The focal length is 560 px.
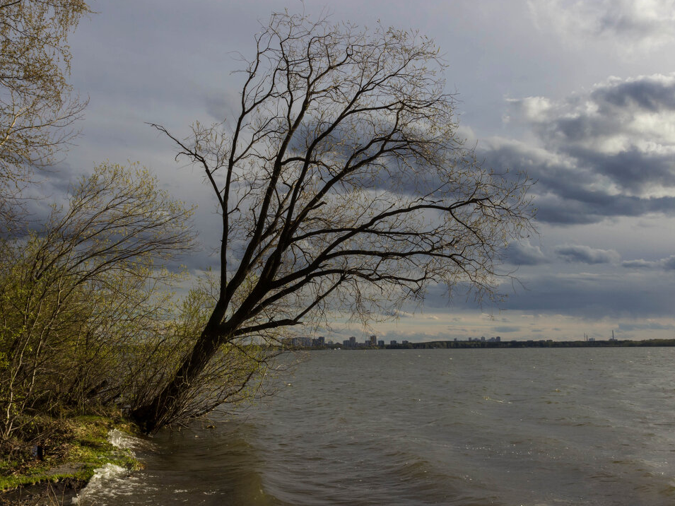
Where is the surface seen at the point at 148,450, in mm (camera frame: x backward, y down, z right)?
(-12887, 4454, -4268)

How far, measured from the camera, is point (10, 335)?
9598mm

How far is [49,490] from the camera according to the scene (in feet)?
26.8

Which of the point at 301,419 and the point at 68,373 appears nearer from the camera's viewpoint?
the point at 68,373

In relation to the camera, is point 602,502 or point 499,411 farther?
point 499,411

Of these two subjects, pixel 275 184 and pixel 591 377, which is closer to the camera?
pixel 275 184

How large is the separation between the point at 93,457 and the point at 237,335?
159 inches

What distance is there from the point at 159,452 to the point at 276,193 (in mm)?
6539

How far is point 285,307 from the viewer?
44.2ft

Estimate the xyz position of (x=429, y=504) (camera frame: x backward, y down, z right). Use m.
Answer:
(-10.80, 4.84, 1.77)

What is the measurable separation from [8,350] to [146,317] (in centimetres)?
334

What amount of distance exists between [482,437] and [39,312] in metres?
14.5

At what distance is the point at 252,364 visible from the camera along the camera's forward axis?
1412cm

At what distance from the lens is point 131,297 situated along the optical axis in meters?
12.3

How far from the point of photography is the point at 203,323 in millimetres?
14218

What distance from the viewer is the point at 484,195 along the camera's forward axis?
1170 cm

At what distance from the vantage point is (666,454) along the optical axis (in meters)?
15.9

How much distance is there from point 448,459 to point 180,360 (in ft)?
24.5

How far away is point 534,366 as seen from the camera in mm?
78257

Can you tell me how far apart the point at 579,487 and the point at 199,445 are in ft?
31.0

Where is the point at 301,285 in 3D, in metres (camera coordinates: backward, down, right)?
(-12.64, 0.72, -0.80)

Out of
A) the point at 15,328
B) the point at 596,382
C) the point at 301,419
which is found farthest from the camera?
the point at 596,382

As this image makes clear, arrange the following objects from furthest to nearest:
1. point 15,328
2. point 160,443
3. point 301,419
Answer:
1. point 301,419
2. point 160,443
3. point 15,328
